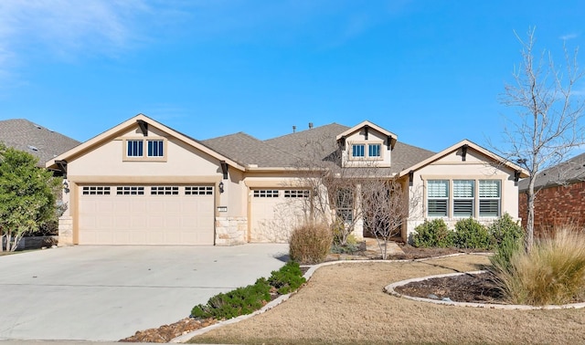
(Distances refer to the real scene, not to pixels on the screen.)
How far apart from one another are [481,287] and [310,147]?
1468 centimetres

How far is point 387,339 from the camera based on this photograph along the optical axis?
4836 mm

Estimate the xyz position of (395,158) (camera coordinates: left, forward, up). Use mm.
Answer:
(-5307, 20219, 731)

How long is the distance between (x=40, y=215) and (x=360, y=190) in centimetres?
1204

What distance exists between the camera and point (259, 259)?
39.8 ft

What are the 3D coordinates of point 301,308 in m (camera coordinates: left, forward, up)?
(-0.14, 6.11, -2.13)

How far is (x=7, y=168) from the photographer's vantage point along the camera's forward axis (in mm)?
13883

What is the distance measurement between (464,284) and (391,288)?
5.20 feet

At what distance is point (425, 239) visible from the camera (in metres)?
15.2

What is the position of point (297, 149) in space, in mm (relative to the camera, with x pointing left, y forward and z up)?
(-278, 21656, 1288)

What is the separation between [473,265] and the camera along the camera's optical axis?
397 inches

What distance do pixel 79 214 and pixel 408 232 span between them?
13.3 metres

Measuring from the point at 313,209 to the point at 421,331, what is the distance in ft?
37.0

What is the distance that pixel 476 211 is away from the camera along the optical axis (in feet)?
51.7

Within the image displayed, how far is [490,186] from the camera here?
1589 cm

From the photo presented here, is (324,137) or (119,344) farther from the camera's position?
(324,137)

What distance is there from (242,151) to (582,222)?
15.1 m

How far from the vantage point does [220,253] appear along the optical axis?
13.5m

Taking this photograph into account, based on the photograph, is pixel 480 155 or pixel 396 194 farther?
pixel 480 155

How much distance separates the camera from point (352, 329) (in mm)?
5160

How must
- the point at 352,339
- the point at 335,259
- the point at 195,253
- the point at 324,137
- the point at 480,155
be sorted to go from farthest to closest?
1. the point at 324,137
2. the point at 480,155
3. the point at 195,253
4. the point at 335,259
5. the point at 352,339

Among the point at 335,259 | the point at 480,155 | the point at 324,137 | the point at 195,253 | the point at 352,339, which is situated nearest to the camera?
the point at 352,339
